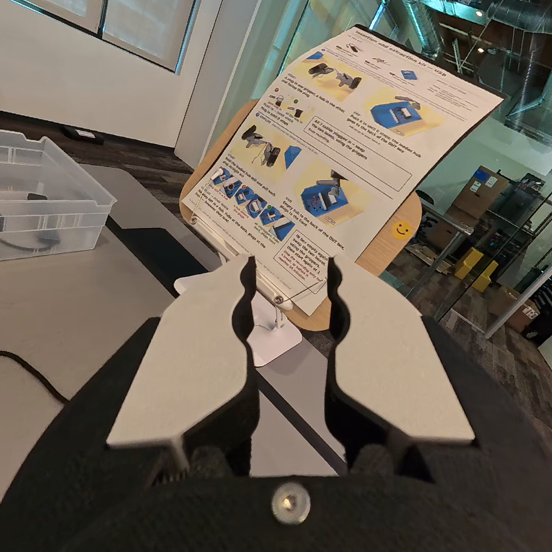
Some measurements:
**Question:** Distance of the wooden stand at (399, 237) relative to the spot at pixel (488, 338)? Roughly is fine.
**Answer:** Measured in 3D, the distance from the spot at pixel (488, 338) to the wooden stand at (399, 237) is 12 feet.

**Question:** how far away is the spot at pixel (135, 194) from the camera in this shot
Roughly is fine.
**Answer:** The estimated depth of the spot at pixel (135, 194) from the camera is 3 feet.

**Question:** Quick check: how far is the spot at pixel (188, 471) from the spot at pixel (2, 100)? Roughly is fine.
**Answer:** The real-world distance between the spot at pixel (188, 471) and the spot at pixel (2, 100) is approximately 11 feet.

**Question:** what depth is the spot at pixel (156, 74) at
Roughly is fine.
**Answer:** The depth of the spot at pixel (156, 74) is 10 feet.

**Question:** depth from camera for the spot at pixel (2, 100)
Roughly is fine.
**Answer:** The spot at pixel (2, 100) appears at a camera distance of 8 feet.

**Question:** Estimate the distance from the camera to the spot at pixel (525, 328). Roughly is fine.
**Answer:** In camera coordinates, the spot at pixel (525, 328) has a depth of 14 feet.

